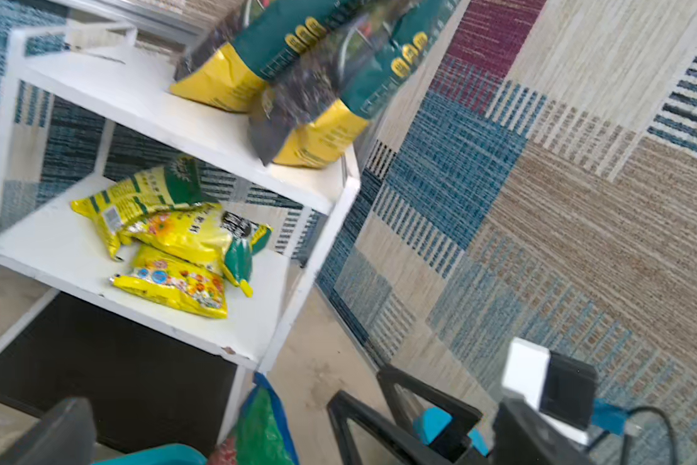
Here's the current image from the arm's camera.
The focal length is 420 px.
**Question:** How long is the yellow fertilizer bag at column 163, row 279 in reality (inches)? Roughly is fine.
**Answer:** 4 in

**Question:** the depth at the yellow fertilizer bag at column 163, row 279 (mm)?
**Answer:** 409 mm

